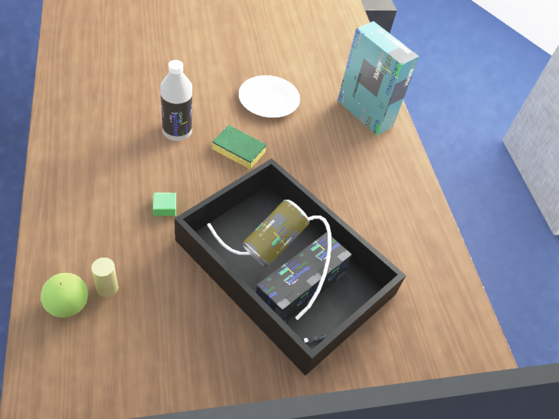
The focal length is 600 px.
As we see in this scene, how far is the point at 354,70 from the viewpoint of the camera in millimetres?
1436

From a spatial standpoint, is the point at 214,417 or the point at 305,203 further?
the point at 305,203

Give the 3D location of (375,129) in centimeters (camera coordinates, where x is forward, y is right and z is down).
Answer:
(147.3, 23.7, -19.7)

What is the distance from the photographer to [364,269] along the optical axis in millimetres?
1220

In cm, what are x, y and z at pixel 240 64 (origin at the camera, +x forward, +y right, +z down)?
(158.3, -10.5, -38.4)

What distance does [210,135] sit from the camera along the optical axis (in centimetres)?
141.3

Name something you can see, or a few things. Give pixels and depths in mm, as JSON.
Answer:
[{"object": "can", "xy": [276, 232], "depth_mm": 1101}, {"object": "cylinder", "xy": [105, 277], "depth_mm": 1068}, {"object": "plate", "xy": [269, 96], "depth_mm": 1514}, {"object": "bottle", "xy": [176, 103], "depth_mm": 1298}]

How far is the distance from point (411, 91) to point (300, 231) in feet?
6.03

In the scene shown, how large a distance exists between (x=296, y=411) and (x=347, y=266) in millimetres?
673

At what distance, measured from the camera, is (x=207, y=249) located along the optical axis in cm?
112.6

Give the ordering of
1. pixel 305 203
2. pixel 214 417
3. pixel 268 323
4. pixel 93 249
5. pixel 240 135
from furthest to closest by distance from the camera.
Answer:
pixel 240 135 > pixel 305 203 > pixel 93 249 > pixel 268 323 > pixel 214 417

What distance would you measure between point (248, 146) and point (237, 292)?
1.280ft

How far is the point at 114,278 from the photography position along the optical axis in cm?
109.4

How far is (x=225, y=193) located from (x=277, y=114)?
33.5cm

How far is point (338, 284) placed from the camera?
3.930 ft

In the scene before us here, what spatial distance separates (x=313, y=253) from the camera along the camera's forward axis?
115.0 cm

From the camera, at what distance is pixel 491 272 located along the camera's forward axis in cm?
219.2
